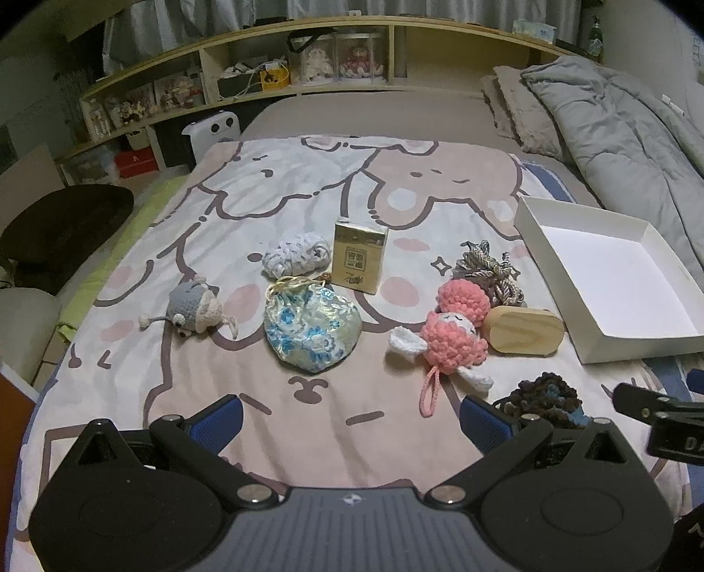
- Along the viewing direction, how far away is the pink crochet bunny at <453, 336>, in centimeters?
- 27.4cm
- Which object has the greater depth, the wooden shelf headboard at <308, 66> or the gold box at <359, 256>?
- the wooden shelf headboard
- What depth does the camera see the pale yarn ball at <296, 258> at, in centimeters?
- 36.5cm
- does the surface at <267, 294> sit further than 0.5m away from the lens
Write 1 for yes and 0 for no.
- 0
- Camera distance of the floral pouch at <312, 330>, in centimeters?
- 29.6cm
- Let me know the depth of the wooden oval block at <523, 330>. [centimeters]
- 29.7cm
